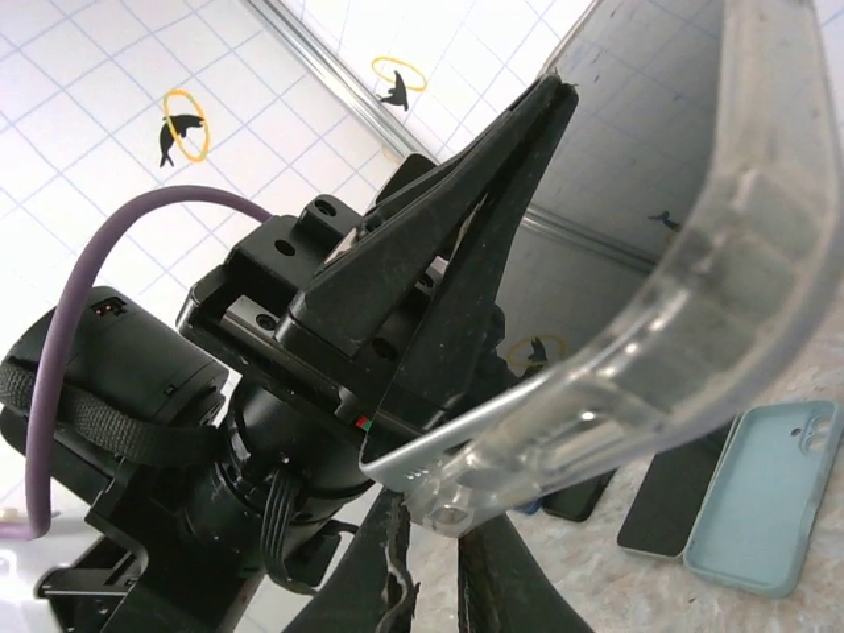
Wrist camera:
Measured from the camera, what are the coordinates of the phone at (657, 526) along x right, y forward, z up? Please use cm.
Answer:
(18.2, 40.5, -16.6)
